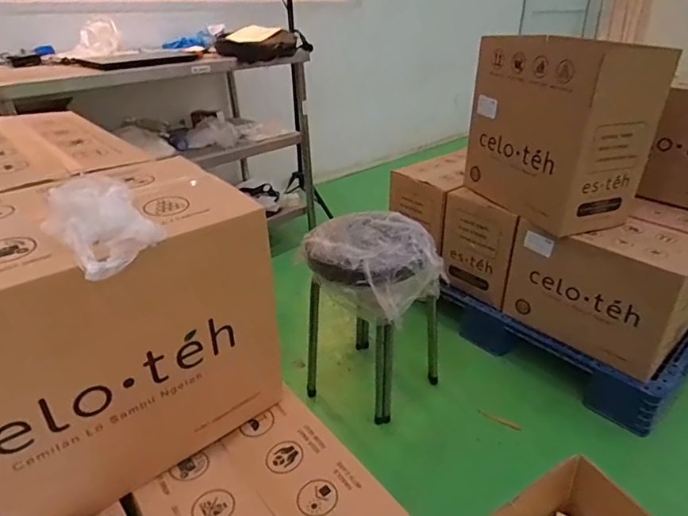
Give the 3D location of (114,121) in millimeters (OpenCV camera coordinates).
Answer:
(-1014, -607, 2138)

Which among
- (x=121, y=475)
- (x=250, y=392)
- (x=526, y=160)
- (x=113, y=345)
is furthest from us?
(x=526, y=160)

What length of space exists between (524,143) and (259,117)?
138.4cm

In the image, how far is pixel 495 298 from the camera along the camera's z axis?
1.543m

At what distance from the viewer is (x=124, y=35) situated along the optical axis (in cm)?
197.7

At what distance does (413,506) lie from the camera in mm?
1268

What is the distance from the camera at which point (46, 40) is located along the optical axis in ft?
5.938

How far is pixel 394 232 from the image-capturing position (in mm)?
1243

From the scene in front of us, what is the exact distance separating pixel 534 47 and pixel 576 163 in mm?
323

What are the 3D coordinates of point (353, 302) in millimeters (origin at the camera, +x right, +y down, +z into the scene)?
(25, 109, 1169)

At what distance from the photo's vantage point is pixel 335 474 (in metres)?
0.650

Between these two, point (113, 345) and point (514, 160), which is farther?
point (514, 160)

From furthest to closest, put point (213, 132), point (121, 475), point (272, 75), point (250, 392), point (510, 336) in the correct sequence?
point (272, 75) → point (213, 132) → point (510, 336) → point (250, 392) → point (121, 475)

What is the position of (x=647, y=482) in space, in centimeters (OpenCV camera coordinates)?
(88.3, 65.1, 133.3)

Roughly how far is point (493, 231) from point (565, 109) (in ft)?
1.434

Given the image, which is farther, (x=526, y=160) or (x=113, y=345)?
(x=526, y=160)

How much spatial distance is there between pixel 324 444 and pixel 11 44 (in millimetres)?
1878

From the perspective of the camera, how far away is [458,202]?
5.035 feet

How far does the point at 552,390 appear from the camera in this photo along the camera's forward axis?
1.437 m

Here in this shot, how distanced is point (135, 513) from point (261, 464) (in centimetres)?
16.5

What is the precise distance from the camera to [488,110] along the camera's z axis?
1419 mm

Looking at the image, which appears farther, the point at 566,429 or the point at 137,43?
the point at 137,43

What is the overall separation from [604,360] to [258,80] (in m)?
1.814
